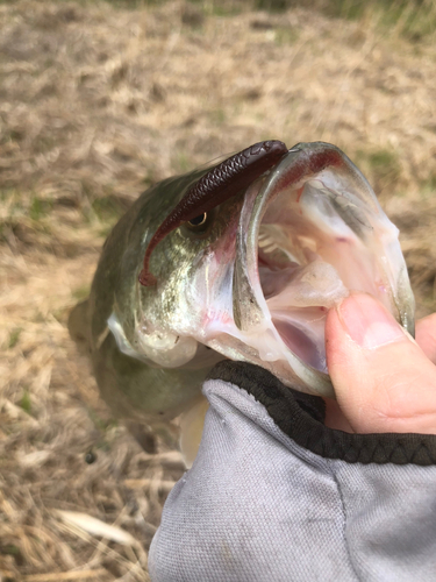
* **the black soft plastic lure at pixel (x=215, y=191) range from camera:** 20.5 centimeters
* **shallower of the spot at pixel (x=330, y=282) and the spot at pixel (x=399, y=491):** The spot at pixel (x=399, y=491)
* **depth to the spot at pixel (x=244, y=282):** 20.3 centimeters
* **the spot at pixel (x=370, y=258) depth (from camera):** 23.5 centimeters
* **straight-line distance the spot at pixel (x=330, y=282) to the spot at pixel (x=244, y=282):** 4.5 centimeters
